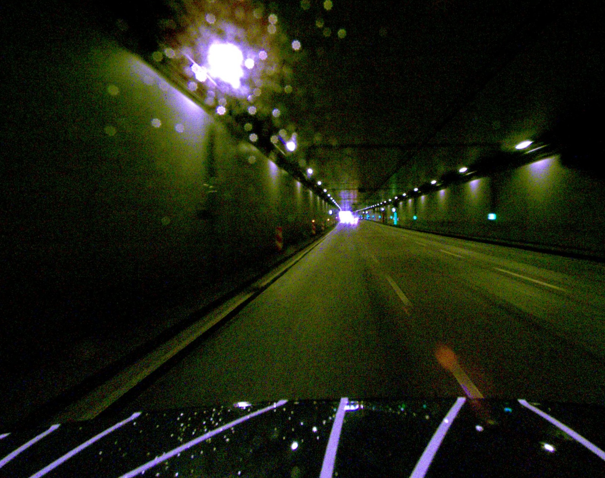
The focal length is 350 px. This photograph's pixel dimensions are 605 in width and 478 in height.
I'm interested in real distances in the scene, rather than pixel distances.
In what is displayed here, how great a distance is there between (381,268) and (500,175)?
12.7 metres

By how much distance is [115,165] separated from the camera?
5.51 m

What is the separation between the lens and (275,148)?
47.1 ft

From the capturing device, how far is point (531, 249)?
14.0m

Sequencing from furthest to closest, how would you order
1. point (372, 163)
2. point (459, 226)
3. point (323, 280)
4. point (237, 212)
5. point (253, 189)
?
point (459, 226) > point (372, 163) > point (253, 189) > point (237, 212) > point (323, 280)

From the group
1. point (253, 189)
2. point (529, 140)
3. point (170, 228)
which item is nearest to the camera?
point (170, 228)

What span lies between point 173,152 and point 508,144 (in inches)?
573

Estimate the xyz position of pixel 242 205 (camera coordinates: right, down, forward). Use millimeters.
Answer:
(-1880, -1118, 11565)

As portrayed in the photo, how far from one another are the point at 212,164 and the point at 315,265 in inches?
218

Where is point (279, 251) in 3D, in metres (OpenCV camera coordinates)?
(-0.96, 0.52, 15.86)

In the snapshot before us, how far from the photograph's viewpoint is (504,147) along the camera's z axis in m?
15.6

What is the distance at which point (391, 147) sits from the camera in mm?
16223

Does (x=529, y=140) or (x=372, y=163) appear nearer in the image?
(x=529, y=140)

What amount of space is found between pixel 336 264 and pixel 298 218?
37.0 feet

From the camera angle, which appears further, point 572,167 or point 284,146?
point 284,146

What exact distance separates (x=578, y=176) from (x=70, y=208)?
15.8m

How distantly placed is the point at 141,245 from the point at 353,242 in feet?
61.4

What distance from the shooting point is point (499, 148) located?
51.8ft

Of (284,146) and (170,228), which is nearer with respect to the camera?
(170,228)

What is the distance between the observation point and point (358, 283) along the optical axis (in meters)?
8.95

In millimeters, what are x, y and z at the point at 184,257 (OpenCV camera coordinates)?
(-2419, 366, 7641)

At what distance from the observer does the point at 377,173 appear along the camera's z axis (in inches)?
1033

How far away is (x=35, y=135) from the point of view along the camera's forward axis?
13.8 feet
